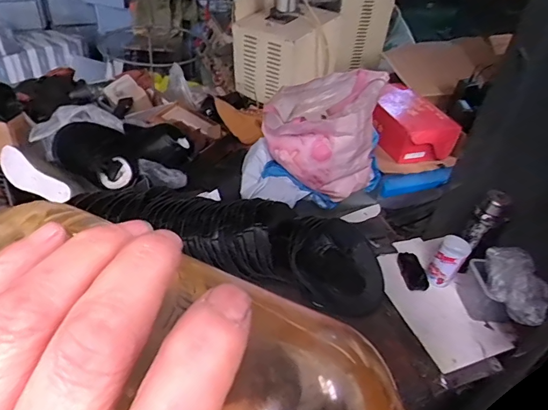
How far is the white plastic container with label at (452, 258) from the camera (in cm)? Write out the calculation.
Edge pixels: (461, 237), (435, 286)
Physical span ≈ 13.9 cm
Span in pixels = √((461 - 435)² + (286 - 237)²) = 55 px
Focal length ≈ 420 px
Depth = focal length · physical span / span in pixels = 420 · 13.9 / 55 = 106.1 cm
